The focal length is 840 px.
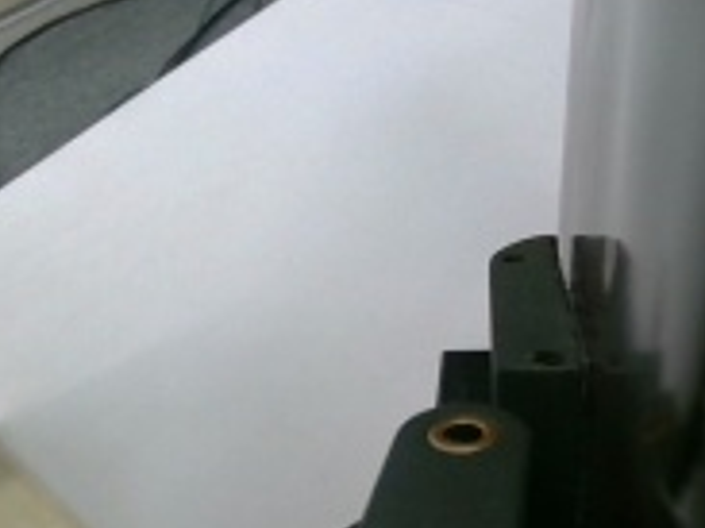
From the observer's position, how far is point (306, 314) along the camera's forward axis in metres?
0.374

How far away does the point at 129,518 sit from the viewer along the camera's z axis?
0.323 metres

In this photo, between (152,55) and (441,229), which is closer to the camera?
(441,229)

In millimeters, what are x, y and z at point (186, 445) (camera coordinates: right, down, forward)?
(-62, 71, 340)

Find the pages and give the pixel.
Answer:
(672, 244)

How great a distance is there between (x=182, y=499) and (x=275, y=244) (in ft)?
0.420

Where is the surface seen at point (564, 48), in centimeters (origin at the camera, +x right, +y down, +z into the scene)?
(12.2, -12.4, 47.4)

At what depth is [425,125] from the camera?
17.55 inches

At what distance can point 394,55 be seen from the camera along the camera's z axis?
48.9cm

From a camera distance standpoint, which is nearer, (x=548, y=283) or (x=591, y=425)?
(x=591, y=425)

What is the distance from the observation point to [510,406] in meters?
0.087

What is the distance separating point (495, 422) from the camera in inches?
3.13

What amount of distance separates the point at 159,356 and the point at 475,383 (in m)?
0.288

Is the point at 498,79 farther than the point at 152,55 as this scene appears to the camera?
No

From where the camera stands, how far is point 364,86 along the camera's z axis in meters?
0.474

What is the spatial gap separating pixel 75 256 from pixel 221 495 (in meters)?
0.152

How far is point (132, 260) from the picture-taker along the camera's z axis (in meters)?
0.411

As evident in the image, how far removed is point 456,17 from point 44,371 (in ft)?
0.980
